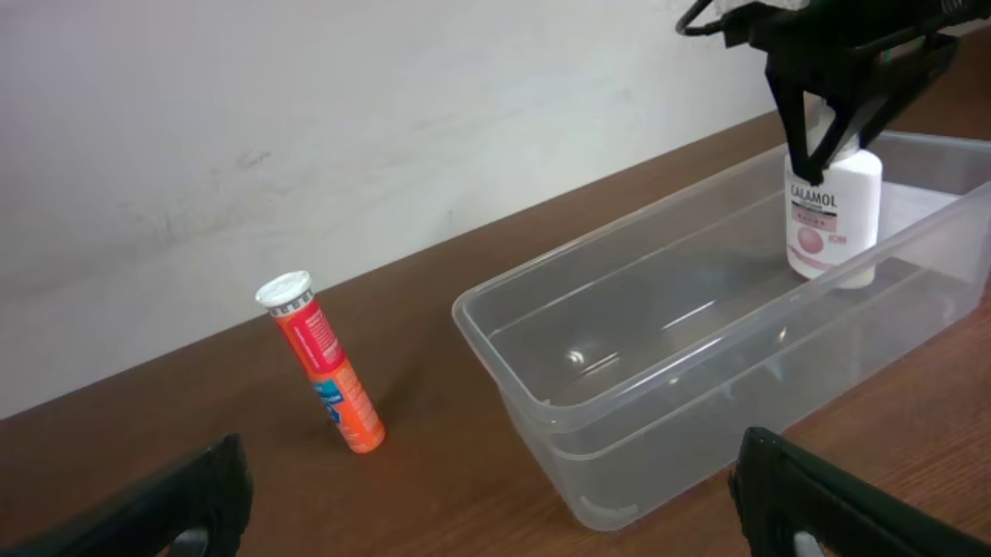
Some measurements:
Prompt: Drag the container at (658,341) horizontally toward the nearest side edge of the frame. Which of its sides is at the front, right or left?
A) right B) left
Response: A

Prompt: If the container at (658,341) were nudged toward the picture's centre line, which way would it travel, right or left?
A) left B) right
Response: A

